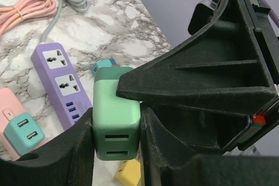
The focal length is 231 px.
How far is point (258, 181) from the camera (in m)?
0.032
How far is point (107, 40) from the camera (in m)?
0.519
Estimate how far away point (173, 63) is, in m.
0.140
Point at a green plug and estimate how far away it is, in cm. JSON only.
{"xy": [116, 118], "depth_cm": 12.1}
